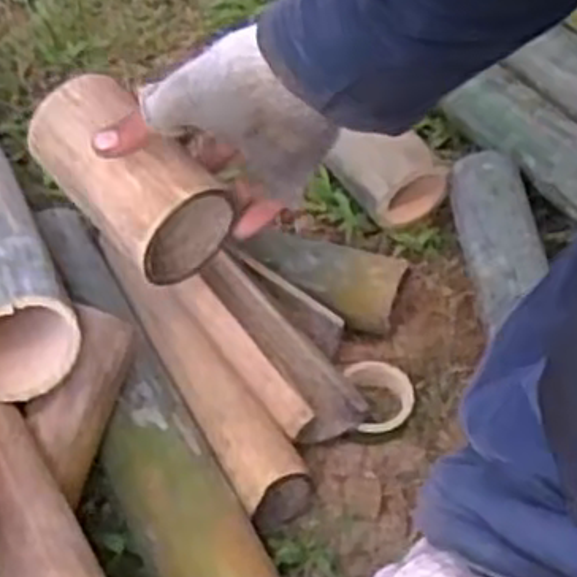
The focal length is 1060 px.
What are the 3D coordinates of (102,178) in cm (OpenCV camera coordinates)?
(-11.6, -6.9, 66.2)

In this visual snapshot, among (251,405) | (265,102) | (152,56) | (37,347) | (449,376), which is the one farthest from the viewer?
(152,56)

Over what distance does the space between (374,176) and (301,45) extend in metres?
0.355

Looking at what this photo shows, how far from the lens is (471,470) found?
446mm

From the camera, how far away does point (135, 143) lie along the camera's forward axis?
2.057 feet

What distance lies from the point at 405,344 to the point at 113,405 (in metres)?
0.242

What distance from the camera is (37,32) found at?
115.0 centimetres

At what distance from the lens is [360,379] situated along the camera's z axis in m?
0.807

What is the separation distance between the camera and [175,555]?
671mm

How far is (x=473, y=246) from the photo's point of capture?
0.852 m

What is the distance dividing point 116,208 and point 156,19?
593 mm

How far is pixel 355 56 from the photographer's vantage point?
0.539 m

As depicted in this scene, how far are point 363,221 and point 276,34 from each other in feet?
1.235

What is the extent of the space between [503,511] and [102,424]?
36.6 centimetres

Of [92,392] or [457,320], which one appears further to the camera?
[457,320]

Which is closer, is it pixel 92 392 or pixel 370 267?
pixel 92 392

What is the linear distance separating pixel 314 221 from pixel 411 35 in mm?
460

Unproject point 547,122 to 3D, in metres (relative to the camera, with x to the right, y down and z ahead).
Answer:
(0.224, -0.143, 0.908)

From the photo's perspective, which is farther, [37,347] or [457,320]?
[457,320]

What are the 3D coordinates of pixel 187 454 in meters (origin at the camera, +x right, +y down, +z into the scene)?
(-0.067, 0.109, 0.718)

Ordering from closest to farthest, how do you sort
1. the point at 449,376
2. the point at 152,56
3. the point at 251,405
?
the point at 251,405 < the point at 449,376 < the point at 152,56

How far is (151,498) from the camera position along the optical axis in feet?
2.278

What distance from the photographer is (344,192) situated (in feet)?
3.118
